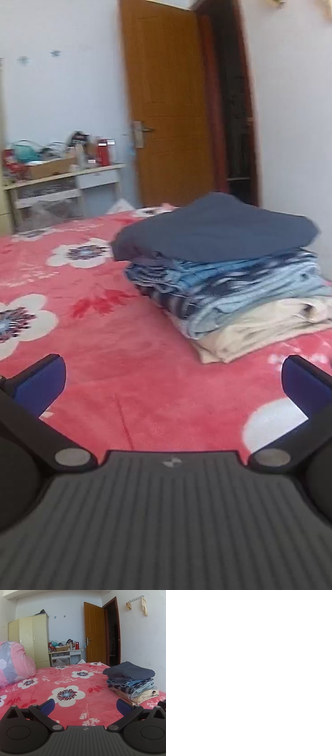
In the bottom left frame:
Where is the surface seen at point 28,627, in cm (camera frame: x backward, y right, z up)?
(-178.4, -128.4, 108.2)

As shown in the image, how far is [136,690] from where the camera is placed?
43.0 cm

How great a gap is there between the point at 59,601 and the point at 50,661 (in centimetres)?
181.5

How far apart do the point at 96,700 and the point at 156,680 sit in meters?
1.235

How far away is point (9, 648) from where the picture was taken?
0.751 m

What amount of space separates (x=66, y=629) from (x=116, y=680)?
2.385m

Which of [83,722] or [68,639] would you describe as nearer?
[83,722]

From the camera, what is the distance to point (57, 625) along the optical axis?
2343 mm

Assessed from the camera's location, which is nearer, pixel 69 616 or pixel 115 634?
pixel 69 616

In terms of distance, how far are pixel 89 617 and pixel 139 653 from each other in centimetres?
156.7

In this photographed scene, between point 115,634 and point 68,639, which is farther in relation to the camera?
point 115,634

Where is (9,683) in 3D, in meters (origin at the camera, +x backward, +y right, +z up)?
(-0.742, -0.756, -0.100)

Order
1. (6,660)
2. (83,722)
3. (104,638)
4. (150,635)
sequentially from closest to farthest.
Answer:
1. (83,722)
2. (6,660)
3. (150,635)
4. (104,638)

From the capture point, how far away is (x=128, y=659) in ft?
5.966

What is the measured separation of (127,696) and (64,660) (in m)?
1.856

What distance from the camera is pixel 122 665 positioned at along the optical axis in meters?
0.599

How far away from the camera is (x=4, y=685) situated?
699 mm

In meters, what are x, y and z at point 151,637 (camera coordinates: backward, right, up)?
(-1.116, 1.060, 0.576)

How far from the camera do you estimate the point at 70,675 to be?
943 millimetres

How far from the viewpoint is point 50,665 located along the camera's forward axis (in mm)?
2242

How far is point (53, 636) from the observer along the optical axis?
238.9cm

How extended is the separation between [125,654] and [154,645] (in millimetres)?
812

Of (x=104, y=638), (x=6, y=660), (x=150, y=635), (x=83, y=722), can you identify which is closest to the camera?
(x=83, y=722)
